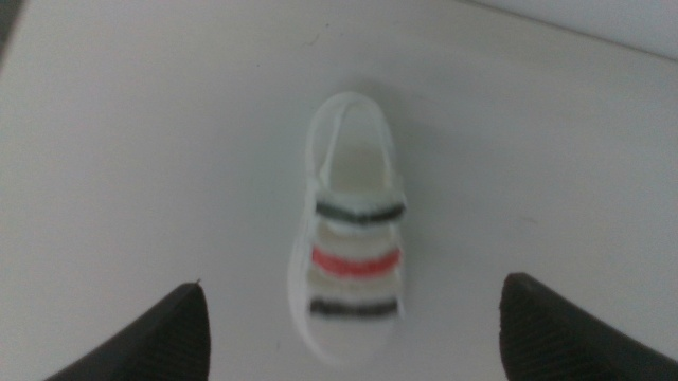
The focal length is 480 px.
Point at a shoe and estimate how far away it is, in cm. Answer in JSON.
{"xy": [344, 274], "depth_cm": 24.6}
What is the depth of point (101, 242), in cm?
24.5
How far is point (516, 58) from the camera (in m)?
0.283
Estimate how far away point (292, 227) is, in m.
0.257
